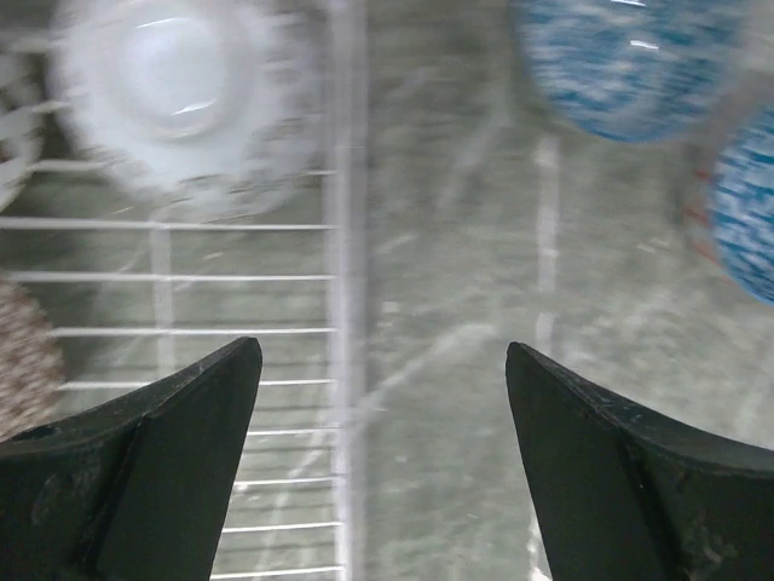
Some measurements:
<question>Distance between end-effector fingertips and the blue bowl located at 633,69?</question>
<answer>Around 252 millimetres, I'd say.</answer>
